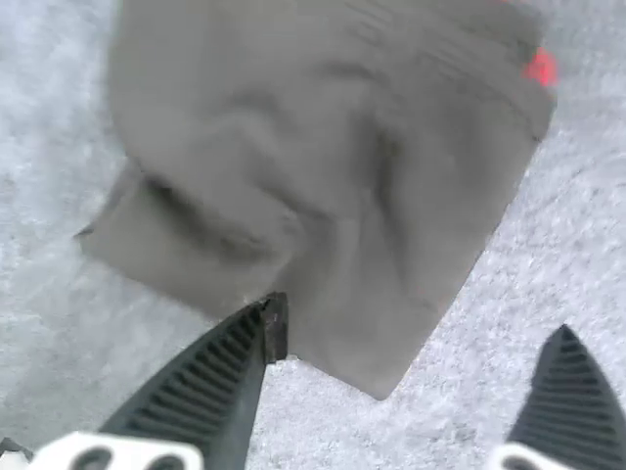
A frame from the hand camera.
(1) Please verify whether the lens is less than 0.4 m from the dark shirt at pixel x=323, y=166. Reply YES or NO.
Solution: YES
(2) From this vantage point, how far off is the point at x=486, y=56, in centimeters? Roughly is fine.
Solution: It's roughly 20 cm from the lens.
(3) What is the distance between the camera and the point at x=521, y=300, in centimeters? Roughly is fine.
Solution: Depth: 25 cm.
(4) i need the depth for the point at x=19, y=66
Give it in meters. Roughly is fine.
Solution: Approximately 0.18 m.
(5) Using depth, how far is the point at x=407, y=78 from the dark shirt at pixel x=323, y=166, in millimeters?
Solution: approx 55 mm
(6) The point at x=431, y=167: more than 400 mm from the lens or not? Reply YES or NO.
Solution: NO
